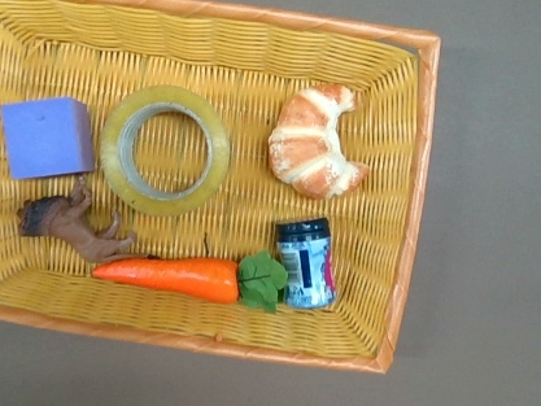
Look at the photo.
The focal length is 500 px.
> Quick check: width of the tape? A rough figure will do. Answer in a sentence.
The real-world width of the tape is close to 4 inches.
> how far between the croissant @ (306, 160) and the tray @ (27, 38)
A rough figure will do. Answer in a sentence.
Going straight from the croissant @ (306, 160) to the tray @ (27, 38) covers 11 inches.
> Distance of the tray from the lens? A rough figure will do. Answer in a sentence.
The depth of the tray is 18 inches.
> please estimate depth for the croissant
A rough figure will do. Answer in a sentence.
From the lens, the croissant is about 17 inches away.
